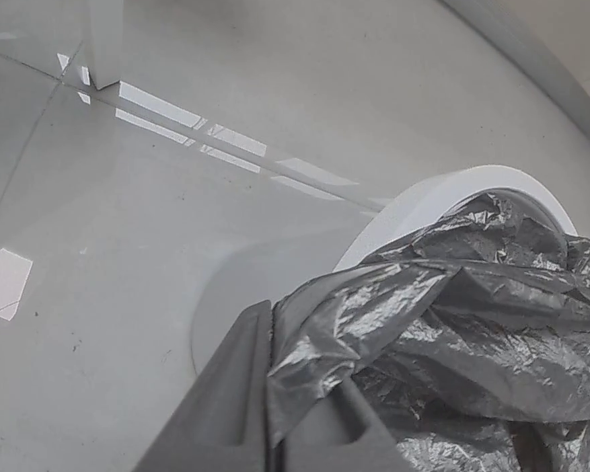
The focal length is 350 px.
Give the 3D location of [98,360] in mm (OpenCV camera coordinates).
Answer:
(-166, 117, 282)

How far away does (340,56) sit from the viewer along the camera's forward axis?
41.6 centimetres

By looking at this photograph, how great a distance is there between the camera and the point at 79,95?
269 mm

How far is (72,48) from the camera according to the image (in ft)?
0.860

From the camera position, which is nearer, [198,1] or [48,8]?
[48,8]

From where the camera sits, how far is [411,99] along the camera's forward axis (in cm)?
47.6

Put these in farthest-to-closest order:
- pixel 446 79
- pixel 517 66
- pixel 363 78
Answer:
pixel 517 66, pixel 446 79, pixel 363 78

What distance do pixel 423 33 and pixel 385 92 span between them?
178mm

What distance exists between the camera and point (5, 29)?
0.227 m

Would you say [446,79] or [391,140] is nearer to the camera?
[391,140]

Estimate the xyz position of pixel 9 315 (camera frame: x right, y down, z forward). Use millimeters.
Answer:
(-234, 83, 246)

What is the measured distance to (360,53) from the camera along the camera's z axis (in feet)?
1.425

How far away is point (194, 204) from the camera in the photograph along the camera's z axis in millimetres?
325

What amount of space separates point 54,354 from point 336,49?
0.467 metres

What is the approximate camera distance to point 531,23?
0.488 m

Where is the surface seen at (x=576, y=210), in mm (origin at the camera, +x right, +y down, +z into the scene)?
(712, -17, 760)

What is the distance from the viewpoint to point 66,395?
0.267m

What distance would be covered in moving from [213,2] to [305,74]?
14.3cm

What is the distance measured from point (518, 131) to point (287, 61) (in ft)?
1.760

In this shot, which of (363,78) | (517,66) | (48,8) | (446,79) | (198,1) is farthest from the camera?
(517,66)

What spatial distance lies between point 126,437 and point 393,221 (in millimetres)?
315

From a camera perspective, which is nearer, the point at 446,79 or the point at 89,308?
the point at 89,308

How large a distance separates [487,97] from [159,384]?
68.2cm
